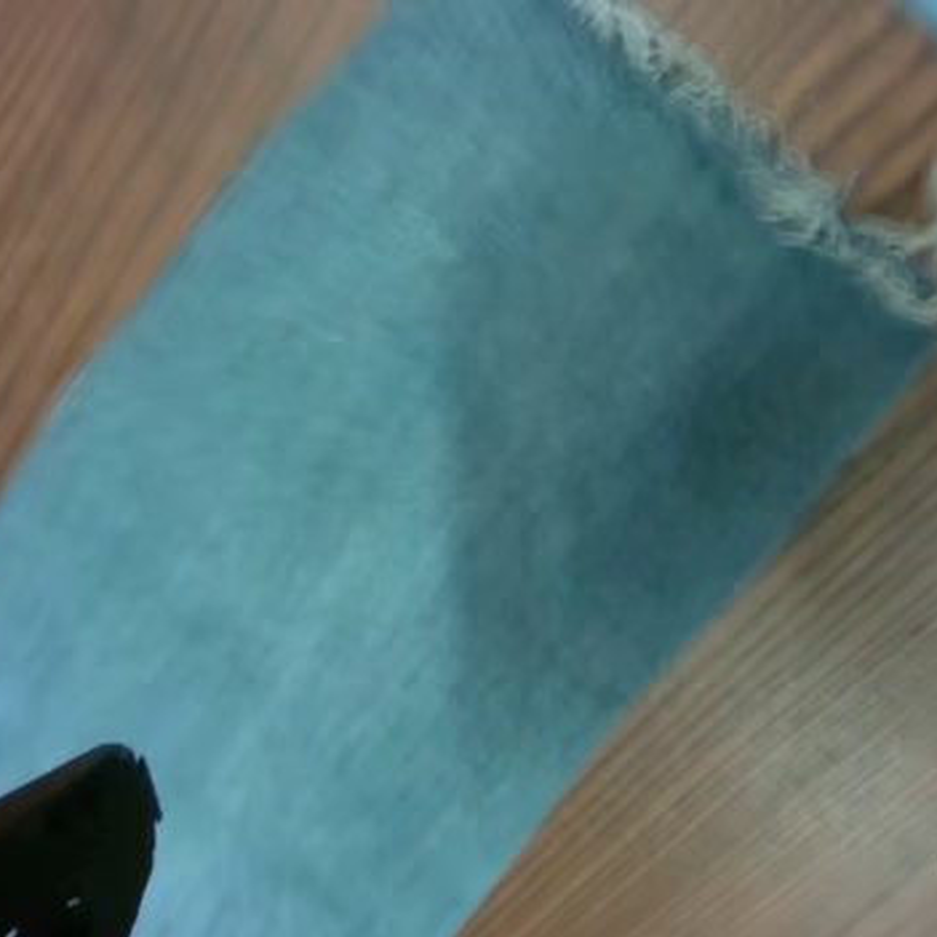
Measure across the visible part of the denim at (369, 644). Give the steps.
True size: about 16.8 cm
Edge pixels: (67, 393), (555, 800)
Apparent size = sqrt((555 - 67)^2 + (800 - 393)^2) = 635 px
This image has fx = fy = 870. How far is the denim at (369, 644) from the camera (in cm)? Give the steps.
Distance = focal length * true size / apparent size = 870 * 16.8 / 635 = 23.0 cm
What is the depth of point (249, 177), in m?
0.203
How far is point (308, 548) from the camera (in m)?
0.226
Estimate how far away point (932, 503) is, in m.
0.204
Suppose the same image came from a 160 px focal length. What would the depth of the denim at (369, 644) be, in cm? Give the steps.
Distance = focal length * true size / apparent size = 160 * 16.8 / 635 = 4.2 cm
